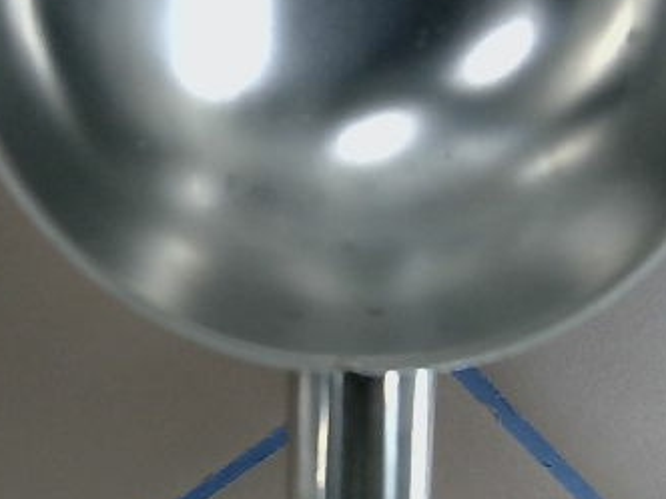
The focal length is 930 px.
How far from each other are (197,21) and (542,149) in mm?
50

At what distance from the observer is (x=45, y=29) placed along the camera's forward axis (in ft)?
0.395

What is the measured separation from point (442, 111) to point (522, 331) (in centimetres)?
3.1

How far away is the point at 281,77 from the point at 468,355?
4.4cm

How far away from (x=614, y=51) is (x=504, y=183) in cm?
2.4

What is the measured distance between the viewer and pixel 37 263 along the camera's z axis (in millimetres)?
315

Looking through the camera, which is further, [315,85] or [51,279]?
[51,279]

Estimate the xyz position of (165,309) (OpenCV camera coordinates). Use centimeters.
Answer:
(-2.1, 0.8, 11.5)

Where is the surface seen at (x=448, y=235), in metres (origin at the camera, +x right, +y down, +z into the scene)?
(0.015, -0.002, 0.124)

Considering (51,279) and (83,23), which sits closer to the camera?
(83,23)

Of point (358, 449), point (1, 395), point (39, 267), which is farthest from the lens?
point (1, 395)

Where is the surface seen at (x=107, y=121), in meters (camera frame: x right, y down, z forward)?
(-0.030, -0.017, 0.122)

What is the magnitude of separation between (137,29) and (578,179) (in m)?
0.063

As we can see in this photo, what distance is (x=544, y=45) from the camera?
12.9cm

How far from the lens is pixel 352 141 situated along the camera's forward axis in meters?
0.124

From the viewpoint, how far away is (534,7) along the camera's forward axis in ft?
0.422

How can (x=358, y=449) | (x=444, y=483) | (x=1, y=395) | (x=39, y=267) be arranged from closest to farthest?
(x=358, y=449), (x=39, y=267), (x=1, y=395), (x=444, y=483)

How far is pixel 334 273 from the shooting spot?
120 millimetres

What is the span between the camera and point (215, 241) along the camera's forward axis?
12.0cm

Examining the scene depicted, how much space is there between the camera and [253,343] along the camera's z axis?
0.373 ft

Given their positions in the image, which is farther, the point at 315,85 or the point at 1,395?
the point at 1,395

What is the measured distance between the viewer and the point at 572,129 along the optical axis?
0.129m
